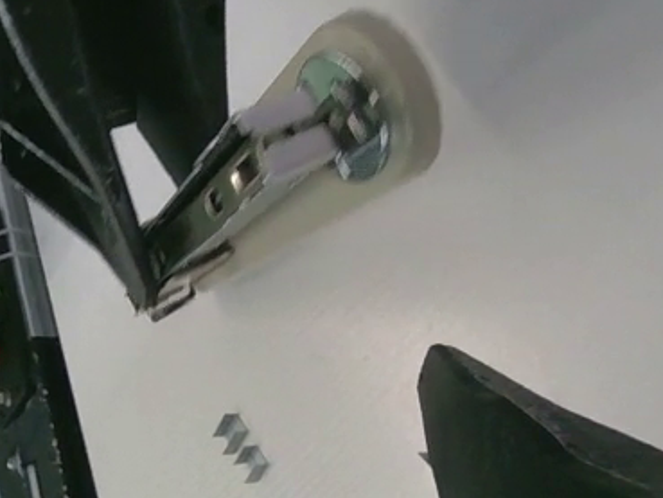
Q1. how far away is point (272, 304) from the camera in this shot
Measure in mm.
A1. 378mm

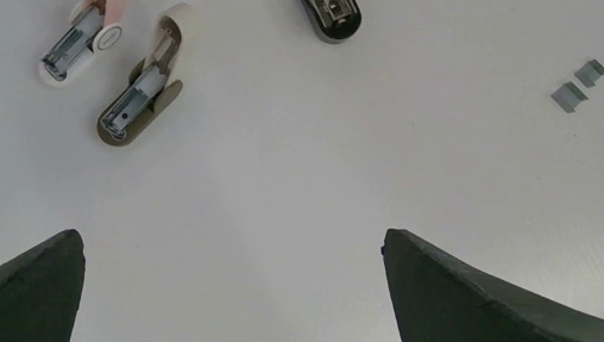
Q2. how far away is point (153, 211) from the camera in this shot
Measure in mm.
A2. 342mm

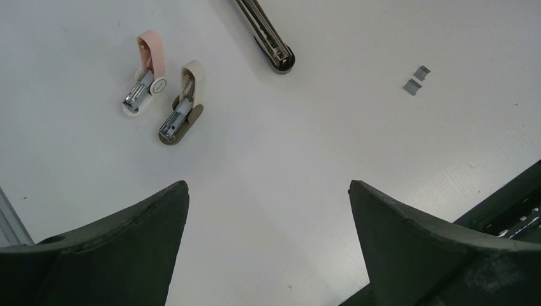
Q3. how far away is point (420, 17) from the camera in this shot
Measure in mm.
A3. 346mm

